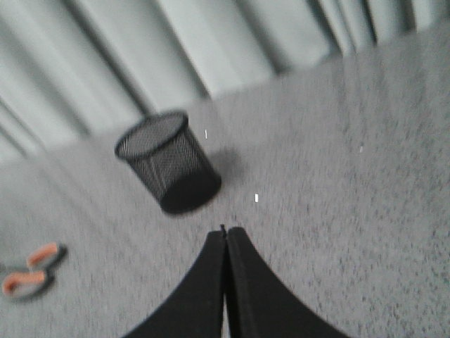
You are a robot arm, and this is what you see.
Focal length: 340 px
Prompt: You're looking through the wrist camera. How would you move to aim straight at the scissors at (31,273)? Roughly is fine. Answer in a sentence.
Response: Jog 236 mm left and 206 mm down.

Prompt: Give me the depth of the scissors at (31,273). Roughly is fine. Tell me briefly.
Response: Roughly 425 mm from the viewpoint.

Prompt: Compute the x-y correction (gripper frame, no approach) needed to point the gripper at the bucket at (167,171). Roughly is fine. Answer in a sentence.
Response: It's 61 mm left and 67 mm down in the gripper's frame.

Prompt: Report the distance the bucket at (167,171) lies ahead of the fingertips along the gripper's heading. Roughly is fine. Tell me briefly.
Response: 240 mm forward.

